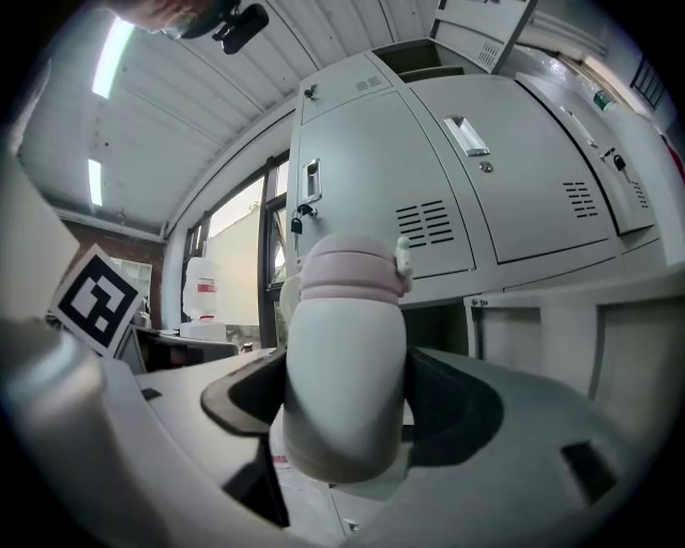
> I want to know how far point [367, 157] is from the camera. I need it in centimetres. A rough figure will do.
around 25cm
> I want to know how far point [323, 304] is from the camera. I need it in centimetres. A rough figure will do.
around 7cm
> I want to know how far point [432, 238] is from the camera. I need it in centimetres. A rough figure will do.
around 19cm
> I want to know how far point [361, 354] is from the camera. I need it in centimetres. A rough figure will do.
around 6cm
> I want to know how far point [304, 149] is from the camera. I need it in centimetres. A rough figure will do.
around 32cm
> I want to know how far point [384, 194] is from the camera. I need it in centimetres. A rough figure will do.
around 23cm
